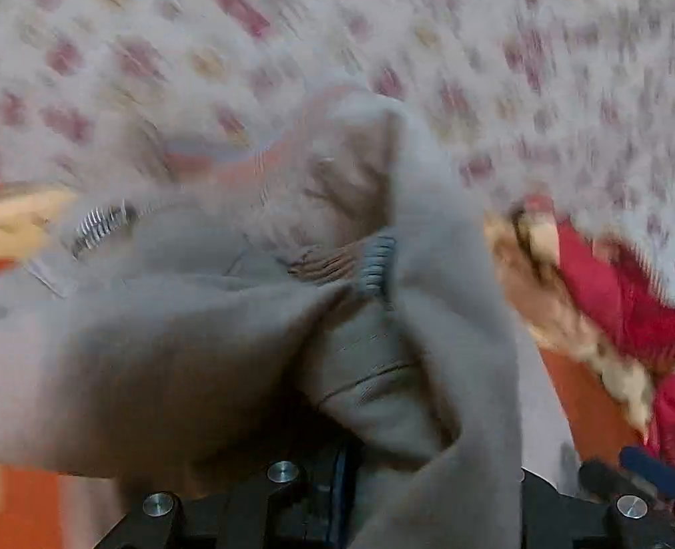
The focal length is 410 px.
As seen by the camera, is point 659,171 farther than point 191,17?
Yes

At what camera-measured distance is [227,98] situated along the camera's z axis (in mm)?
276

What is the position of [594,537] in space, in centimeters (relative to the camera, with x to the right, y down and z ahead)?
(4.8, 5.0, 5.6)

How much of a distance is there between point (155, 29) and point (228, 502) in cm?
30.2

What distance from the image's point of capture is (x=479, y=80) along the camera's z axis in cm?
32.2

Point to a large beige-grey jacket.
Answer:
(185,357)

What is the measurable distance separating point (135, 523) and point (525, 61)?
16.77 inches

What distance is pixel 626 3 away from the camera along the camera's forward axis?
11.99 inches

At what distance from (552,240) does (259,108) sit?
0.925ft

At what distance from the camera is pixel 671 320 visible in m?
0.31

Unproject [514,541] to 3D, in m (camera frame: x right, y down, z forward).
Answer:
(0.030, 0.047, 0.057)

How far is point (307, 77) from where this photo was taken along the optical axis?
11.28 inches

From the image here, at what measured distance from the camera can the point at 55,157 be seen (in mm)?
258

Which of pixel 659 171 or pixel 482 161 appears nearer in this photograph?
pixel 482 161

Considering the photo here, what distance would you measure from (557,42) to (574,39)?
0.03 m

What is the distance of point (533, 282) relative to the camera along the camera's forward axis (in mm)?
354

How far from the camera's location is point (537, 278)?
36.3cm

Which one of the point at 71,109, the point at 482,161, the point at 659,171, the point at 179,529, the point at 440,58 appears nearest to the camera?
the point at 179,529
